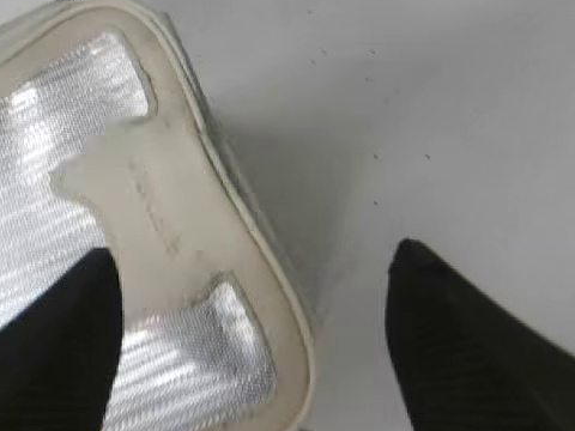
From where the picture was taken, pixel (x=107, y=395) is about 11 cm away.
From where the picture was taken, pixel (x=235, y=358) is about 18 cm away.
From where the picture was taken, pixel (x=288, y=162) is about 34 cm away.
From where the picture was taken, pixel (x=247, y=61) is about 35 cm away.
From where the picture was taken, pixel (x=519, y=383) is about 8 cm away.
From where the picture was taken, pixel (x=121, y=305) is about 12 cm away.
